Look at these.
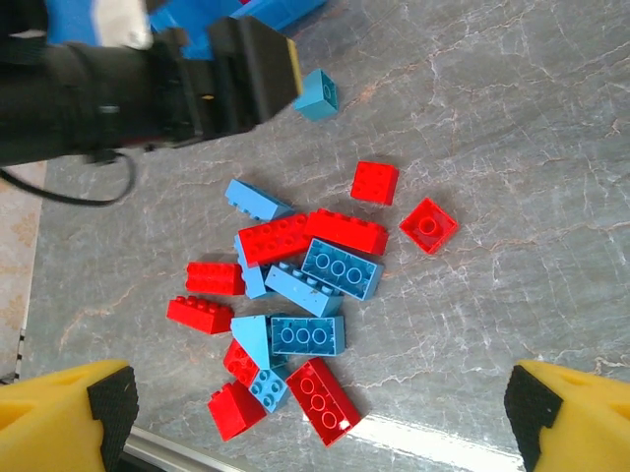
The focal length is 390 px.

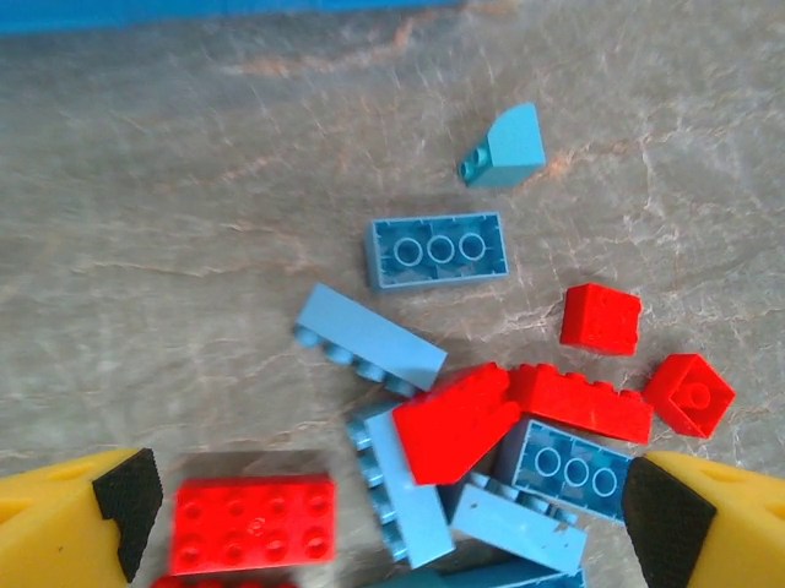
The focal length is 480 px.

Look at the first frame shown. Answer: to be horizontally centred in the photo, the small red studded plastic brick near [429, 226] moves left.
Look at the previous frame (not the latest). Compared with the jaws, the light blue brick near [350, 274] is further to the right in the image.
